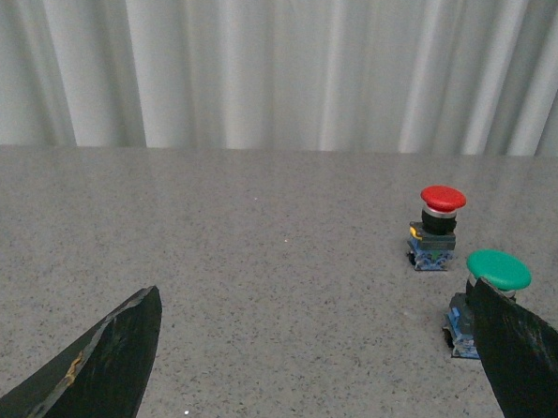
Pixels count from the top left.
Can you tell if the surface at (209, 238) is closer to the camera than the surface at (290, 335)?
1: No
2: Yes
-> 1
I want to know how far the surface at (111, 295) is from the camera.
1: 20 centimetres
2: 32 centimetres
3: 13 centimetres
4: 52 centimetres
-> 2
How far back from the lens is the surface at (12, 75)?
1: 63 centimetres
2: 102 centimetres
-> 1
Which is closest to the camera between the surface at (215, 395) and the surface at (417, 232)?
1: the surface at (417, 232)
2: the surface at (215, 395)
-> 2
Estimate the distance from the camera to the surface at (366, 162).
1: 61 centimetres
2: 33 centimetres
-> 1
